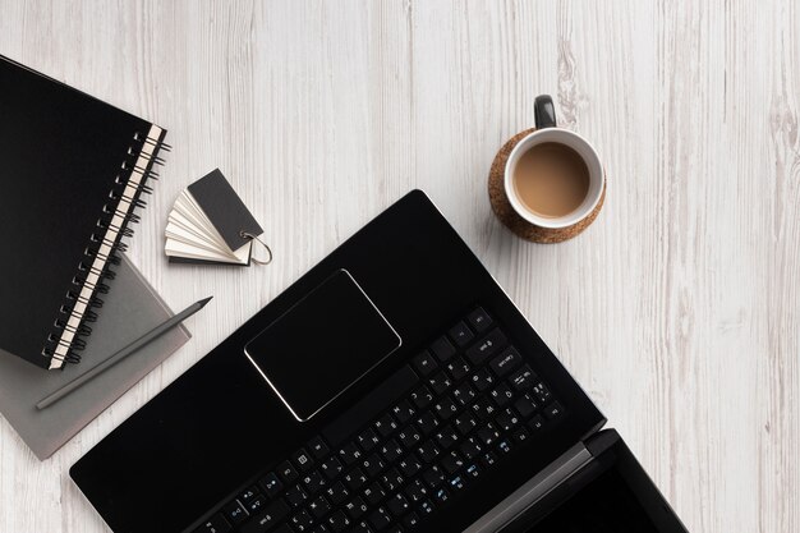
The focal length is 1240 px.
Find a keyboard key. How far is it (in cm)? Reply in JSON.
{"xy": [371, 405], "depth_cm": 105.2}
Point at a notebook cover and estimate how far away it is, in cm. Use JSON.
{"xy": [224, 208], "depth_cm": 107.4}
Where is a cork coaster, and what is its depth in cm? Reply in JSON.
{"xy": [519, 220], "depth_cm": 103.0}
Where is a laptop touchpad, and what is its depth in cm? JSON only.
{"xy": [322, 345], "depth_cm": 106.0}
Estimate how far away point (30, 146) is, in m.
1.048
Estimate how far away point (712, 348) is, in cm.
109.2
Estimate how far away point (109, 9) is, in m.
1.075
